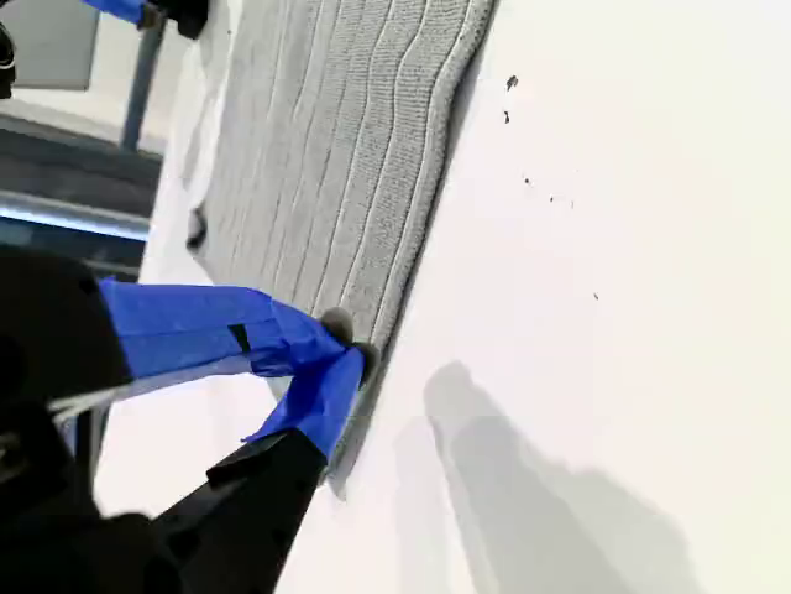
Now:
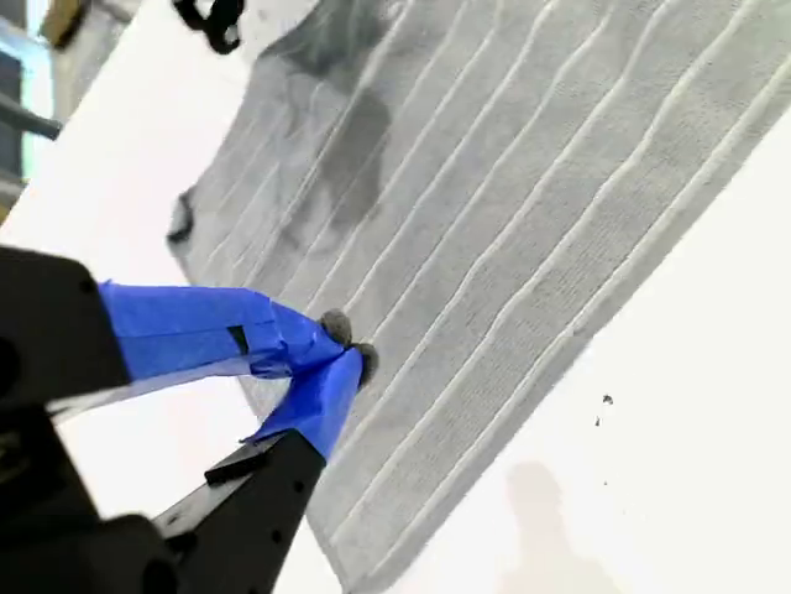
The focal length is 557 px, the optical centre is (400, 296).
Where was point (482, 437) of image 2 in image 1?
[405, 231]
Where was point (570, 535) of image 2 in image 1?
[502, 275]
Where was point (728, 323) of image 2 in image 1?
out of view
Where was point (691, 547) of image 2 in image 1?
[635, 188]
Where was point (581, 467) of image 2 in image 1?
[497, 187]
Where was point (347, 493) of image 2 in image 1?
hidden
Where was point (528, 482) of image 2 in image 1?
[453, 246]
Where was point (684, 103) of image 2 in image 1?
out of view
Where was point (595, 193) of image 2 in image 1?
out of view
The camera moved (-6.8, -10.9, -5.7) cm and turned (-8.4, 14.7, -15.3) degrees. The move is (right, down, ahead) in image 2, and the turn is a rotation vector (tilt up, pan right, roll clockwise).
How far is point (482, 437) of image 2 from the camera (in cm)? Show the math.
Match in image 1: (405, 231)
Lens distortion: small
Corrected for the turn = (405, 231) rotated by (8.4, -14.7, 15.3) degrees = (288, 128)
Parallax in y = 128 - 437 = -309 px
Pixels from centre = 128 - 296 = -168 px
Depth = (focal length · move down - pixels from centre · move ahead) / parallax = (557 · (-10.9) - (-168) · (-5.7)) / (-309) = (-6071.3 - 957.6) / (-309) = -7028.9 / (-309) = 22.7 cm
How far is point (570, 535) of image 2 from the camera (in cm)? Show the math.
Match in image 1: (502, 275)
Lens distortion: small
Corrected for the turn = (502, 275) rotated by (8.4, -14.7, 15.3) degrees = (373, 202)
Parallax in y = 202 - 535 = -333 px
Pixels from centre = 202 - 296 = -94 px
Depth = (focal length · move down - pixels from centre · move ahead) / parallax = (557 · (-10.9) - (-94) · (-5.7)) / (-333) = (-6071.3 - 535.8) / (-333) = -6607.1 / (-333) = 19.8 cm
